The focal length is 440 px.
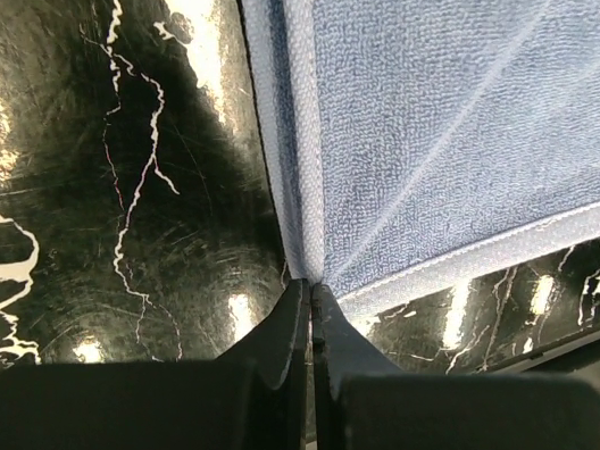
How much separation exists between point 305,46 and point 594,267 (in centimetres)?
22.1

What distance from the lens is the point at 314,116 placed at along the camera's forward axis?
0.406ft

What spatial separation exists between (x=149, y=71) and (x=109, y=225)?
0.05 m

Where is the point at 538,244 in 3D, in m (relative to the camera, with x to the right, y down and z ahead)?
(0.106, 0.009, 0.192)

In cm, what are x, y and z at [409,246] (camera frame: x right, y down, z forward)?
(4.1, 0.8, 16.3)

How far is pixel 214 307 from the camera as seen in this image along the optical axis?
159 millimetres

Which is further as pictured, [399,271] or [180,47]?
[399,271]

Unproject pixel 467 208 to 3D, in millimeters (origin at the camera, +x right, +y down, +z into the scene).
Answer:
(64, -6, 166)

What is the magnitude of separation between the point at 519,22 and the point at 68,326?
172 mm

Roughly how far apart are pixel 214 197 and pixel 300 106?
0.04 meters

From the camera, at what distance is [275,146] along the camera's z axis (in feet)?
0.42

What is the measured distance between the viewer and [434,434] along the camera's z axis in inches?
1.18

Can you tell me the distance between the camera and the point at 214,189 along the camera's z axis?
0.449 feet

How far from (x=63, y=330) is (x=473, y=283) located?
0.17 meters

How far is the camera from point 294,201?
0.442 feet

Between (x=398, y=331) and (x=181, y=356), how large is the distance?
9.9 centimetres

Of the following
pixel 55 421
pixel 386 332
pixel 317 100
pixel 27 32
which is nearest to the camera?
pixel 55 421

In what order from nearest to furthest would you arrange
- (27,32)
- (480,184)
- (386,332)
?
(27,32) → (480,184) → (386,332)

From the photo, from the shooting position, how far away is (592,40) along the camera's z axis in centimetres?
15.2

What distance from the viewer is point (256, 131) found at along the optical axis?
5.24 inches

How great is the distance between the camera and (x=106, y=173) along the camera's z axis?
0.12m

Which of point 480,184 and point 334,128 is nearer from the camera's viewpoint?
point 334,128

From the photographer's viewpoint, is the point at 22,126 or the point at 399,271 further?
the point at 399,271
